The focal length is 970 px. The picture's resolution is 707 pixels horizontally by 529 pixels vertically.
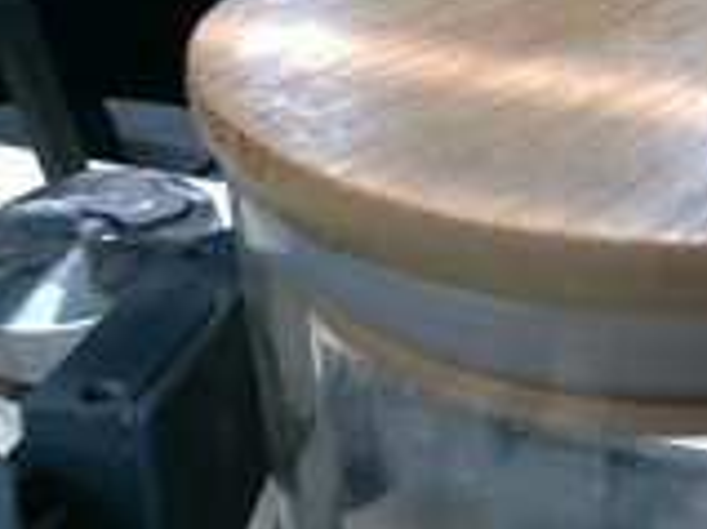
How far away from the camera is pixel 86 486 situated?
7.3 cm

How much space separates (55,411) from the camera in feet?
0.235

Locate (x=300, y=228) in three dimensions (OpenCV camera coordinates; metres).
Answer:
(-0.003, -0.002, 0.058)

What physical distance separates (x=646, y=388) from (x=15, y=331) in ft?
0.514

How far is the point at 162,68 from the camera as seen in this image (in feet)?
4.808

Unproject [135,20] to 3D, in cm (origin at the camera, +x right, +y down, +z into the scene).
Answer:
(-30.4, -35.0, 142.7)

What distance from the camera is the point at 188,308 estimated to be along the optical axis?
84mm

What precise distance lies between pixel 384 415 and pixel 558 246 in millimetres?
18

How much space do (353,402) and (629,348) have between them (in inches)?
0.77

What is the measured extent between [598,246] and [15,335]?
0.523 ft

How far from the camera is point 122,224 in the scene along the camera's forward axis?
20.9 centimetres

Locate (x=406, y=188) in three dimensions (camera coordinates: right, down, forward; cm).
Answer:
(0.3, -0.4, 5.2)

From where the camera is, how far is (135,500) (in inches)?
2.87

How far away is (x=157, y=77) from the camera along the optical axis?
148.4cm

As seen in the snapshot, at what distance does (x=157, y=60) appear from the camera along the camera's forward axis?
1.462 metres

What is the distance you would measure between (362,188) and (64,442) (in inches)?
1.28

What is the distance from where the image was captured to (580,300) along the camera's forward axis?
0.164ft
